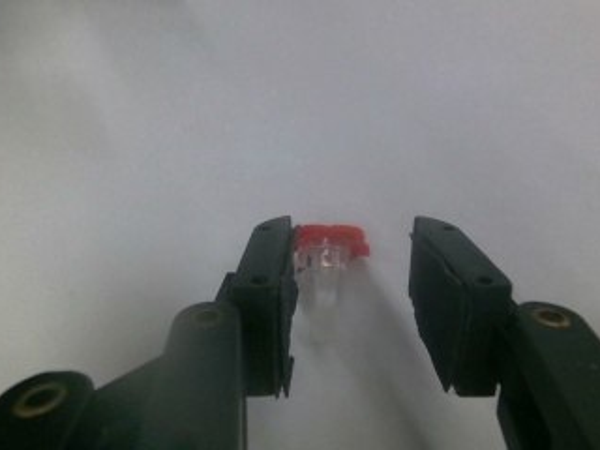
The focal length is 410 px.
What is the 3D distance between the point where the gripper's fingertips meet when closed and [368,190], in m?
0.041

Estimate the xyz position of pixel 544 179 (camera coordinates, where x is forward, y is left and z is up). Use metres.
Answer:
(0.146, -0.090, 0.017)

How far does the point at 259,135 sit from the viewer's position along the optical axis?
0.161m

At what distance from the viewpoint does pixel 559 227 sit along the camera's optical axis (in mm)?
136

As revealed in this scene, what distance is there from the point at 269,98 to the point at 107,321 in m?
0.104

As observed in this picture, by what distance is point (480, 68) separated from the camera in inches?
6.82

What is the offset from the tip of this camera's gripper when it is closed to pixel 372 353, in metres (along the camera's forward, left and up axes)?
(0.008, -0.008, -0.032)

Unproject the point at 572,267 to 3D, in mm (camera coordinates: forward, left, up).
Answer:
(129, -90, -14)

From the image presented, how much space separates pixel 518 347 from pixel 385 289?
0.218 feet

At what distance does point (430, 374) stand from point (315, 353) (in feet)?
0.111

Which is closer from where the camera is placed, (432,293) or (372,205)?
(432,293)

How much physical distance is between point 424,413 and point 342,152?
93 mm

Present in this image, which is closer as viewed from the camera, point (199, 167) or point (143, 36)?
point (199, 167)

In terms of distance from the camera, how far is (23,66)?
185 millimetres

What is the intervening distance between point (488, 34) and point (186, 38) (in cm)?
13.9

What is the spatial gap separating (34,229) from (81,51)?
9.2 cm

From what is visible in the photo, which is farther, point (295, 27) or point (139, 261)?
point (295, 27)

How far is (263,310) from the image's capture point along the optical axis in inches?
2.85

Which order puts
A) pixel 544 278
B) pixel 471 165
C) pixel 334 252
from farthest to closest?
pixel 471 165 → pixel 544 278 → pixel 334 252

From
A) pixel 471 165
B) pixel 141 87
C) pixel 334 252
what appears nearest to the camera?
pixel 334 252

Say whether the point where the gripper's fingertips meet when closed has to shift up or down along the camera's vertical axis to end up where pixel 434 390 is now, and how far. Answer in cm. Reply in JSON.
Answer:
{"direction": "down", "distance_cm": 4.1}

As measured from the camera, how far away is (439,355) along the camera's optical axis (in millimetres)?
82

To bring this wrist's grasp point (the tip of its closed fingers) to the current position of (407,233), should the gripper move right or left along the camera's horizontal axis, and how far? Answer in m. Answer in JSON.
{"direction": "right", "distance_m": 0.024}

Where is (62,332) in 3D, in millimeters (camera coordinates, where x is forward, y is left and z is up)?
(127, 73, -33)

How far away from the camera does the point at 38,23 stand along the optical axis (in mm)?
199

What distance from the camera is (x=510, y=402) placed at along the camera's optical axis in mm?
65

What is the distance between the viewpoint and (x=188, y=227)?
14.3 centimetres
